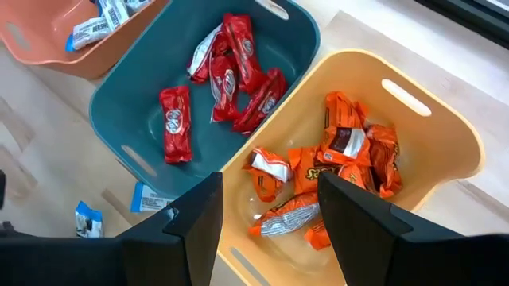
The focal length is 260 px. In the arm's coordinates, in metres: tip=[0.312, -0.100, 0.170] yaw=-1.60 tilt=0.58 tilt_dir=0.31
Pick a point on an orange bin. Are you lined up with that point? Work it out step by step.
Orange bin: at (37, 22)
Going straight down, the gripper lands at: (296, 187)
Gap right in the image ≈ -0.323 m
Gap up in the image ≈ 0.208 m
Image right, in the arm's axes = (cos(yaw), sin(yaw)) = (cos(-1.60), sin(-1.60)) = (-0.029, -1.000)
Image up, in the arm's axes = (-sin(yaw), cos(yaw)) = (1.000, -0.029)
Move = gap right * image right + gap up * image up = -0.323 * (-0.029, -1.000) + 0.208 * (1.000, -0.029) = (0.217, 0.317) m
Goal = tip + move = (0.312, -0.100) + (0.217, 0.317) = (0.529, 0.217) m
Length of the move = sqrt(0.217^2 + 0.317^2) = 0.384 m
Lined up (within 0.02 m)? 0.384 >= 0.02, so no
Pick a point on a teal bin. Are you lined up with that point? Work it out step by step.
Teal bin: at (149, 71)
Going straight down, the gripper lands at: (296, 187)
Gap right in the image ≈ -0.150 m
Gap up in the image ≈ 0.121 m
Image right, in the arm's axes = (cos(yaw), sin(yaw)) = (cos(-1.60), sin(-1.60)) = (-0.029, -1.000)
Image up, in the arm's axes = (-sin(yaw), cos(yaw)) = (1.000, -0.029)
Move = gap right * image right + gap up * image up = -0.150 * (-0.029, -1.000) + 0.121 * (1.000, -0.029) = (0.125, 0.146) m
Goal = tip + move = (0.312, -0.100) + (0.125, 0.146) = (0.437, 0.046) m
Length of the move = sqrt(0.125^2 + 0.146^2) = 0.192 m
Lined up (within 0.02 m)? 0.192 >= 0.02, so no
